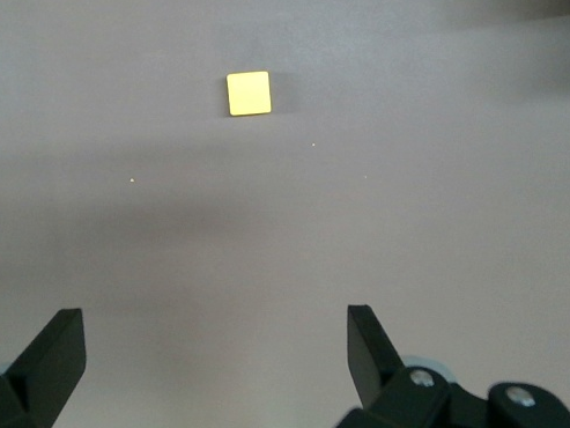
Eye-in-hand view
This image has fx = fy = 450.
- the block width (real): 0.05 meters
